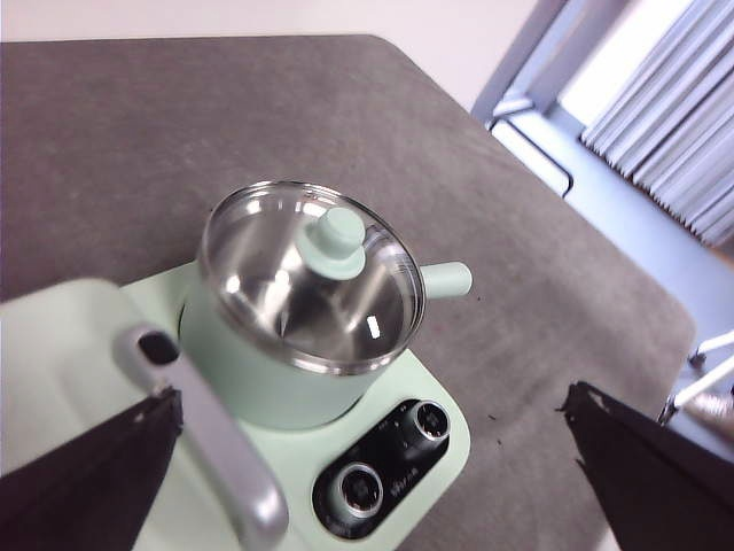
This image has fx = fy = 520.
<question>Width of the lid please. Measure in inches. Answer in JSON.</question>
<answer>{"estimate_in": 6.0}</answer>
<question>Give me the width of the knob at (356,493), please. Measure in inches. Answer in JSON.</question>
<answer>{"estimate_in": 1.4}</answer>
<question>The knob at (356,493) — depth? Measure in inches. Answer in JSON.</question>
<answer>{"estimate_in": 13.4}</answer>
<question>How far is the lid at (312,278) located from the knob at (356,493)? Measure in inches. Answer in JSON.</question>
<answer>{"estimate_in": 5.6}</answer>
